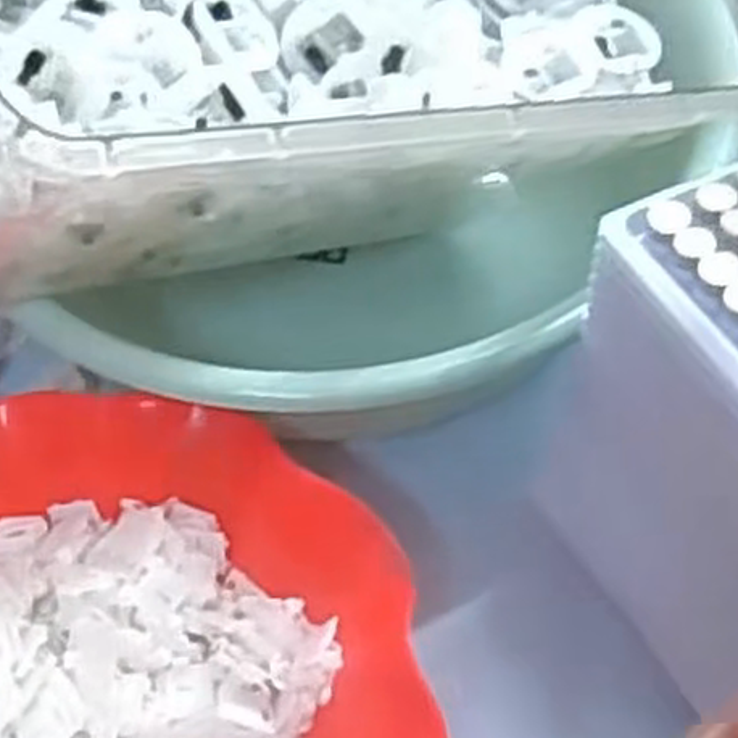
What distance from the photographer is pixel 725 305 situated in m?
0.334

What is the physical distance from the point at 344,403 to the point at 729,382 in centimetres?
12.2

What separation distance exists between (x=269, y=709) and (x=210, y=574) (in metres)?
0.051

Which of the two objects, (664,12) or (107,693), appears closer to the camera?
(107,693)

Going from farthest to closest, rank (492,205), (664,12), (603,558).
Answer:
(492,205) > (664,12) > (603,558)

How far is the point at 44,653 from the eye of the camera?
0.377 m

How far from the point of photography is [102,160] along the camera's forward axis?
0.258 meters

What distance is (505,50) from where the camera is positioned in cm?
44.7

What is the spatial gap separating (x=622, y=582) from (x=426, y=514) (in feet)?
0.281

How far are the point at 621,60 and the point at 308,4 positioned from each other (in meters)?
0.115

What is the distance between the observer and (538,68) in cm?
44.5

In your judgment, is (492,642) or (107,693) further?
(492,642)

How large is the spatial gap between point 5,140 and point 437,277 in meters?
0.305

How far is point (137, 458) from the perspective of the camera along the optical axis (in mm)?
406

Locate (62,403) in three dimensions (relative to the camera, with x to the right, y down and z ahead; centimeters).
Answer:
(-10.6, 1.2, 39.9)

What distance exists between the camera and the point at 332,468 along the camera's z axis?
1.562ft

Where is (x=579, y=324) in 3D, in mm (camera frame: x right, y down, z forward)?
(65, -13, 383)

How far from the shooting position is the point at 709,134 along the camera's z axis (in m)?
0.440

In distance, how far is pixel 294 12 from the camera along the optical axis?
1.366ft

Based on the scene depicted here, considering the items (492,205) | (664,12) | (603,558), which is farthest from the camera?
(492,205)

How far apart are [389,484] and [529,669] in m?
0.092

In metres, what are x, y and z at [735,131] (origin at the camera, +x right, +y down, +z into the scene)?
(0.125, -0.080, 0.435)

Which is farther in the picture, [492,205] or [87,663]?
[492,205]
